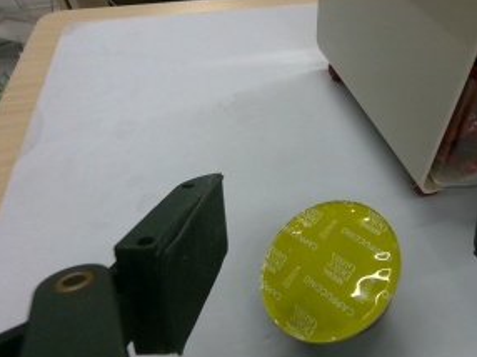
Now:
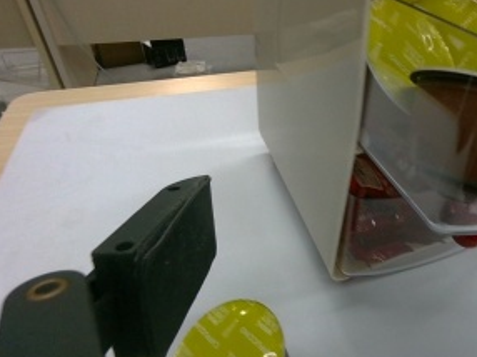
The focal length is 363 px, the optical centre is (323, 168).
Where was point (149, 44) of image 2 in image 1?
out of view
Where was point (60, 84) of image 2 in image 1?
hidden
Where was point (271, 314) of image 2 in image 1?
[375, 214]
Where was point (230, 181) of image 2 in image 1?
[287, 96]
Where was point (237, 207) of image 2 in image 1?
[298, 122]
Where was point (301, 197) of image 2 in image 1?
[379, 105]
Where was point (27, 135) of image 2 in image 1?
[63, 49]
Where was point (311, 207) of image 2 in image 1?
[396, 112]
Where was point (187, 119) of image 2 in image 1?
[230, 35]
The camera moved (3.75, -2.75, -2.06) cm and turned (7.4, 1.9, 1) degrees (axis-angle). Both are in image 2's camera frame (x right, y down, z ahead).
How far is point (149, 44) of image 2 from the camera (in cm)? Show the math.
Same point in image 1: out of view, so can't triangulate
Depth by eye ≈ 199.6 cm
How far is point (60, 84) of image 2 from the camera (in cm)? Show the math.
Same point in image 1: hidden, so can't triangulate
Depth by eye ≈ 146.9 cm
